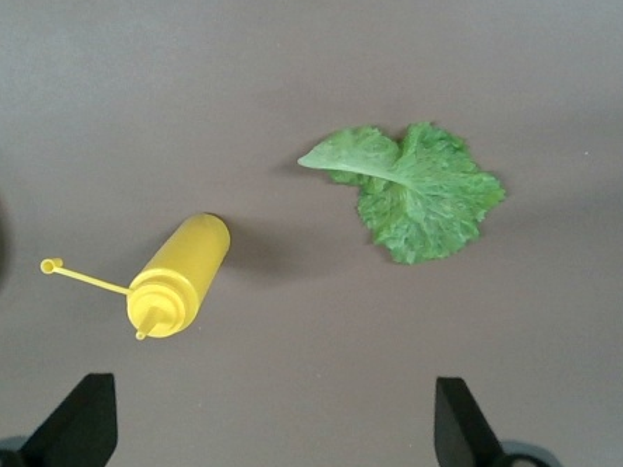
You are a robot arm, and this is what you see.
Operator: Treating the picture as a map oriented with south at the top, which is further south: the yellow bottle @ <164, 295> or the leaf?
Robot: the leaf
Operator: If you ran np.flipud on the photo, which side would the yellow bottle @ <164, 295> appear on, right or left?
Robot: left
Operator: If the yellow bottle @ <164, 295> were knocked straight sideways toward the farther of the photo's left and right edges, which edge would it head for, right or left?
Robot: right
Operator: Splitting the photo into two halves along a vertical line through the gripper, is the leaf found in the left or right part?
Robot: right
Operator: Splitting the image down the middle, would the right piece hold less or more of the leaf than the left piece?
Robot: more
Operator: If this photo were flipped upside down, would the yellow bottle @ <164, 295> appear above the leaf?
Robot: yes
